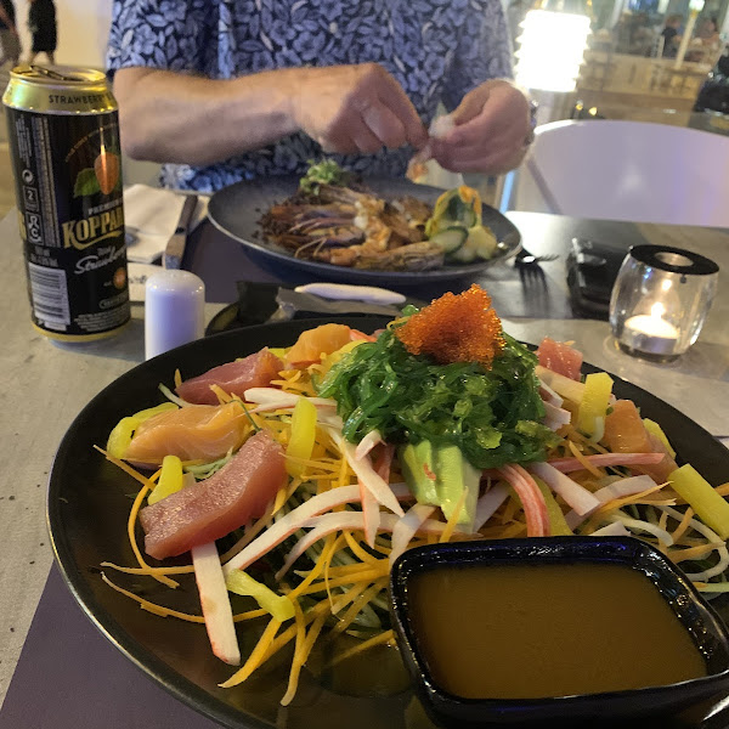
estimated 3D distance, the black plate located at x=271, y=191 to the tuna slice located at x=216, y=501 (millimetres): 435
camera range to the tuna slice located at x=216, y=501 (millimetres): 498
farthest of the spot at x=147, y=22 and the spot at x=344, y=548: spot at x=147, y=22
